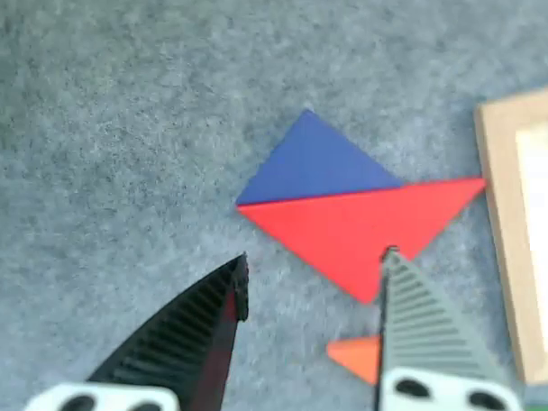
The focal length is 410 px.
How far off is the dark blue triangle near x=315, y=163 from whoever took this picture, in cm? 15.8
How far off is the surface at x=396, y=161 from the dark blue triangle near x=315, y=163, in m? 0.032
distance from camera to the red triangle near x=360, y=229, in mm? 161
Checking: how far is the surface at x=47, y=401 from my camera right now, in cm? 7.1
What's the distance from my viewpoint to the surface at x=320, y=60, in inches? 6.1
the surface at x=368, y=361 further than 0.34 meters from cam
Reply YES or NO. NO
